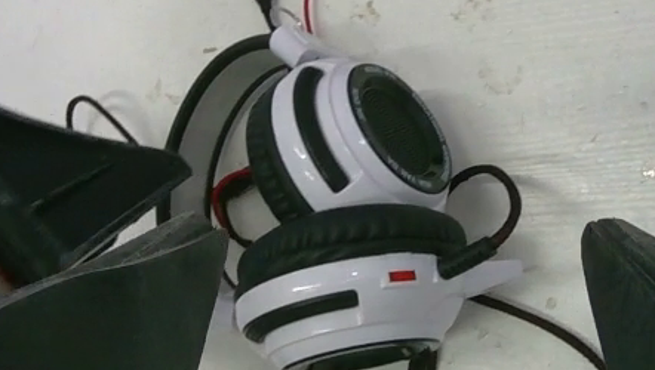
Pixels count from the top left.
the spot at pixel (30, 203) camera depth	247 mm
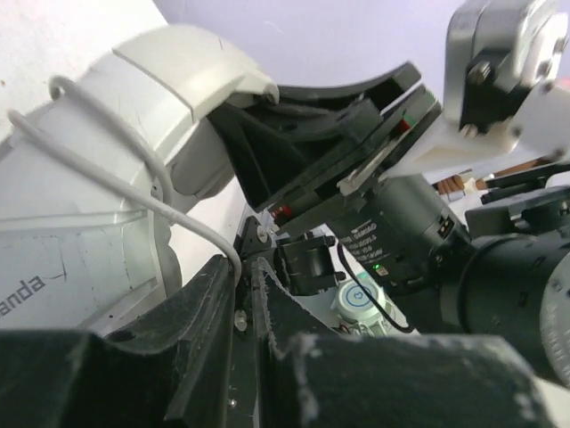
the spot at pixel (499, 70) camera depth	122 mm
